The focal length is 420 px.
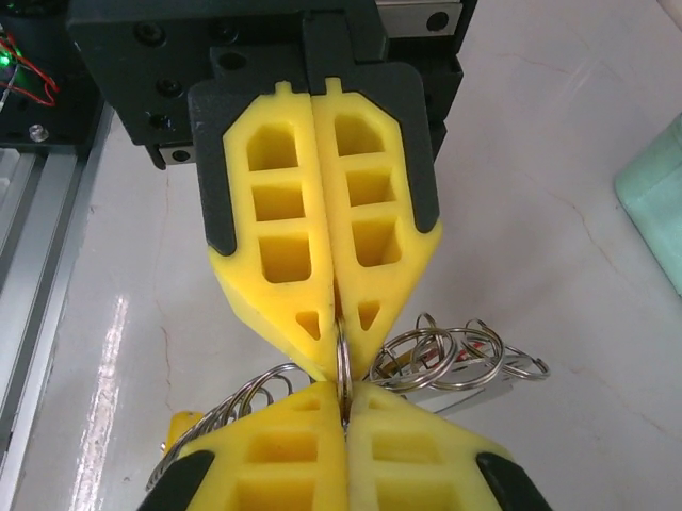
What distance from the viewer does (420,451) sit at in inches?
2.83

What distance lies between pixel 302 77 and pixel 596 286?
1.088ft

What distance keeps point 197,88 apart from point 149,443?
8.62 inches

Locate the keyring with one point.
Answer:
(341, 361)

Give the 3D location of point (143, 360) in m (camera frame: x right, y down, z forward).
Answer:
(-0.122, 0.066, 0.260)

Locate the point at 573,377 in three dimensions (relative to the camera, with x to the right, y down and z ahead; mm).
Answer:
(167, 87, 295)

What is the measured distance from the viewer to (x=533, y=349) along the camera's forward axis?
302mm

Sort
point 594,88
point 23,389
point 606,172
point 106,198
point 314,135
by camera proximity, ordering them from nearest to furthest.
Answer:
point 314,135 → point 23,389 → point 106,198 → point 606,172 → point 594,88

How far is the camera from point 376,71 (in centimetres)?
9.8

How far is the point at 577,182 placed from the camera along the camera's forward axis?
0.397 metres

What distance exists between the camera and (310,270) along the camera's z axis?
0.092 meters

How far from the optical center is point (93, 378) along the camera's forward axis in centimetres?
25.1

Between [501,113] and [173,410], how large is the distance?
405 mm

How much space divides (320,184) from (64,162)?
12.82 inches

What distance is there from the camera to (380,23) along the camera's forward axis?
0.102m

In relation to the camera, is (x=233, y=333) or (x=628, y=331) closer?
(x=233, y=333)

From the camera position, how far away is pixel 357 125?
3.80 inches

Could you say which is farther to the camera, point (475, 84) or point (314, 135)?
point (475, 84)
